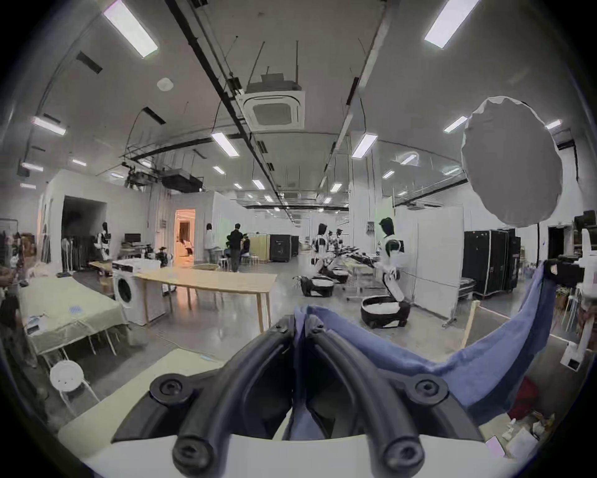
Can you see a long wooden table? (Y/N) Y.
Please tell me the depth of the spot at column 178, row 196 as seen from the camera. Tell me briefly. The range from the camera to the spot at column 178, row 196 is 20.6 feet.
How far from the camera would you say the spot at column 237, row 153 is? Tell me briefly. The spot at column 237, row 153 is at a depth of 13.3 feet.
